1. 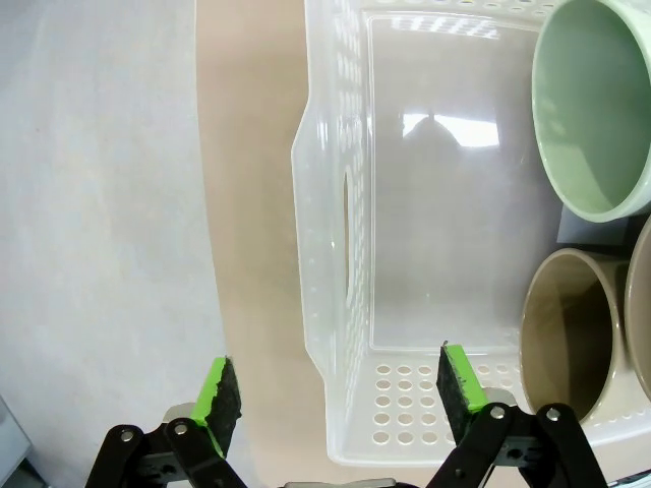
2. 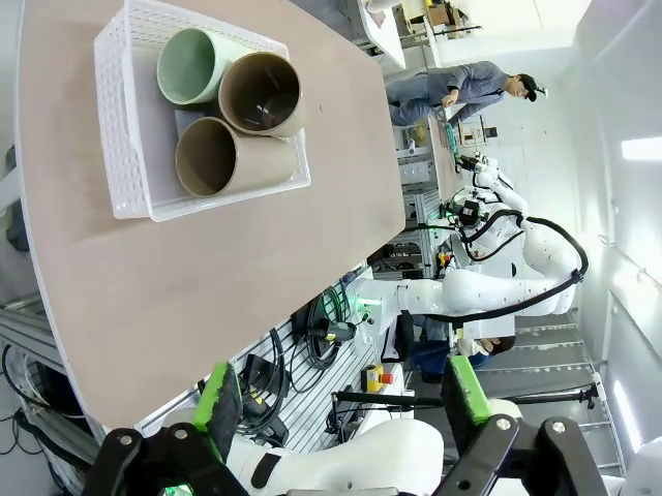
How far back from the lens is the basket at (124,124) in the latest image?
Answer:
Approx. 28.1 cm.
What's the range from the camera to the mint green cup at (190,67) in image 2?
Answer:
Approx. 38.0 cm.
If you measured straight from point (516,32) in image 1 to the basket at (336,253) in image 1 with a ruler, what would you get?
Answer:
Approx. 13.8 cm.
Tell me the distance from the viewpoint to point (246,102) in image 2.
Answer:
Approx. 40.1 cm.
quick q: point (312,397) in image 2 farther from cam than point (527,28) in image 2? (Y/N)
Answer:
N.
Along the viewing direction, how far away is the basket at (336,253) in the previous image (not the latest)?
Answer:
Approx. 11.8 cm.
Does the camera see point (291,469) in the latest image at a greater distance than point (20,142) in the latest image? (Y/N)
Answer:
Y.
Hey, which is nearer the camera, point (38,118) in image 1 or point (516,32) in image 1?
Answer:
Point (516,32) in image 1.
